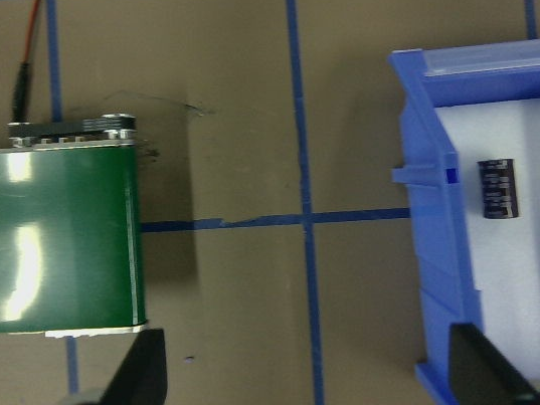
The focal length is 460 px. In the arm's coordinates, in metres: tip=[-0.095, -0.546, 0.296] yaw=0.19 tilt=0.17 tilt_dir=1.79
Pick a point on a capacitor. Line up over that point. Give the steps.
Capacitor: at (498, 171)
Where the gripper would land: (284, 246)
Gap right in the image: about 0.191 m
Gap up in the image: about 0.068 m
Image right, in the arm's axes = (cos(yaw), sin(yaw)) = (cos(0.19), sin(0.19)) = (0.982, 0.189)
Image up, in the arm's axes = (-sin(yaw), cos(yaw)) = (-0.189, 0.982)
Move = gap right * image right + gap up * image up = 0.191 * (0.982, 0.189) + 0.068 * (-0.189, 0.982) = (0.175, 0.103) m
New position = tip + move = (-0.095, -0.546) + (0.175, 0.103) = (0.080, -0.443) m
Distance to move = sqrt(0.175^2 + 0.103^2) = 0.203 m
Already lined up (within 0.02 m)? 0.203 >= 0.02, so no
